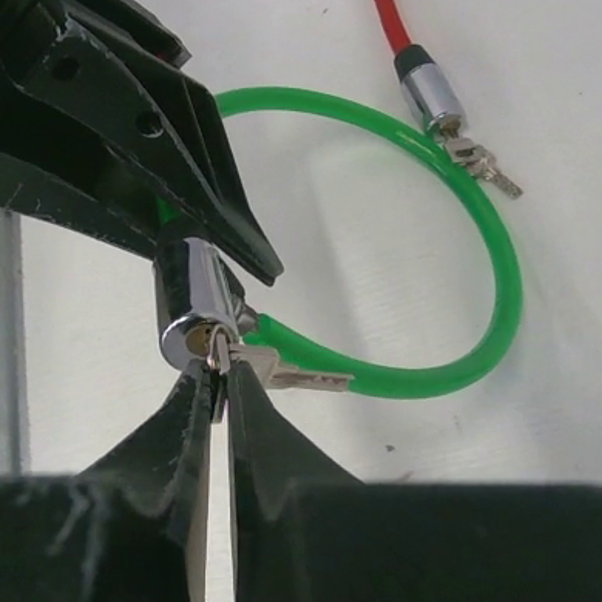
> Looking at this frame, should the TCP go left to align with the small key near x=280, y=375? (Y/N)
N
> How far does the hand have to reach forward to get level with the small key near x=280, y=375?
approximately 0.021 m
